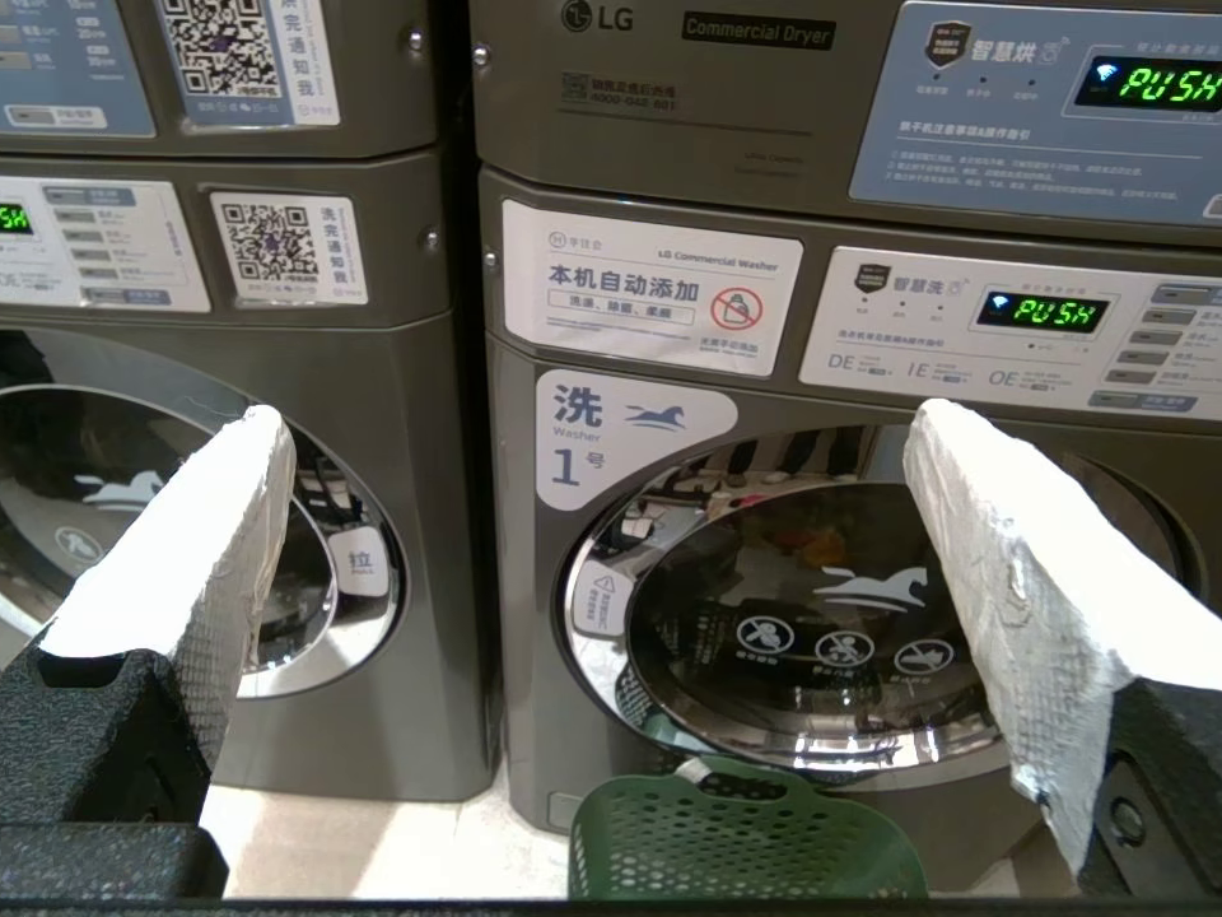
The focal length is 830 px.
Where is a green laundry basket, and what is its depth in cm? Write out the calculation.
Location: (719, 832)
Edges: (571, 830), (894, 826)
Apparent size = √((894 - 571)² + (830 - 826)²) = 323 px
Real size ≈ 35.9 cm
Distance from the camera = focal length · real size / apparent size = 830 · 35.9 / 323 = 92.3 cm
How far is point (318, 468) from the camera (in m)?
0.752
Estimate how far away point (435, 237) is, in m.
0.606
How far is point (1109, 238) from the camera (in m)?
0.471
